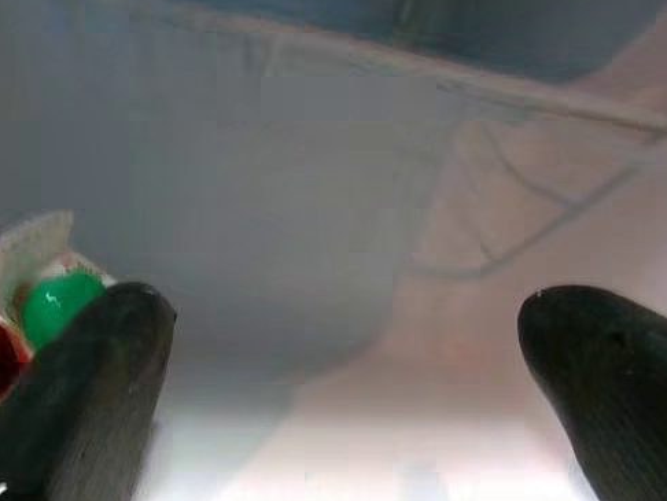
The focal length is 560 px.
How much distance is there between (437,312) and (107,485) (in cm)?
31.6

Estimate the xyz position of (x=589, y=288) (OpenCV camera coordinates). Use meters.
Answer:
(0.042, 0.006, 0.093)

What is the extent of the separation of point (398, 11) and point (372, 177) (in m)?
0.183

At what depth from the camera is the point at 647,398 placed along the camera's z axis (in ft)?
0.234

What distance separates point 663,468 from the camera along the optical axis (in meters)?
0.069

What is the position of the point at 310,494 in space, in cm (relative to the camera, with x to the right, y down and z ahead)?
(-1.0, 10.7, 23.8)

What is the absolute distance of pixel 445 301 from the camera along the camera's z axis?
0.368 metres

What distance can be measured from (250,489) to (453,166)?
0.700 ft

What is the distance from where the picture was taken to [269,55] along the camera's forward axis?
279mm

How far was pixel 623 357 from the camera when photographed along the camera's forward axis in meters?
0.075

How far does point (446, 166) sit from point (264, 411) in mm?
177

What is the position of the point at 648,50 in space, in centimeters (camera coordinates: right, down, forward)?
(14.9, -9.5, 27.2)

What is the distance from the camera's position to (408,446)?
28.3 cm

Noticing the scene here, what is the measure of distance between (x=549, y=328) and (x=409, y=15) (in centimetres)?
40.2

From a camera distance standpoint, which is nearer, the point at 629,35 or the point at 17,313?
the point at 17,313

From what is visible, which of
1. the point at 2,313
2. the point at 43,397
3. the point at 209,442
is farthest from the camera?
the point at 209,442

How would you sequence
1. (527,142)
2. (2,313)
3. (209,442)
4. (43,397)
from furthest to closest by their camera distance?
(527,142) > (209,442) > (2,313) > (43,397)

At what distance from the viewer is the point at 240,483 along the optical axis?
0.233 metres

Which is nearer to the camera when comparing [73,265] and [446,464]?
[73,265]

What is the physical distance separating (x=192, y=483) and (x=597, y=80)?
280 mm

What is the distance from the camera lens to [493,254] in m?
0.363

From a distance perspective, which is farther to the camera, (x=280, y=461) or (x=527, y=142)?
(x=527, y=142)

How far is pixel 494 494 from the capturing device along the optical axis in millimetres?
263
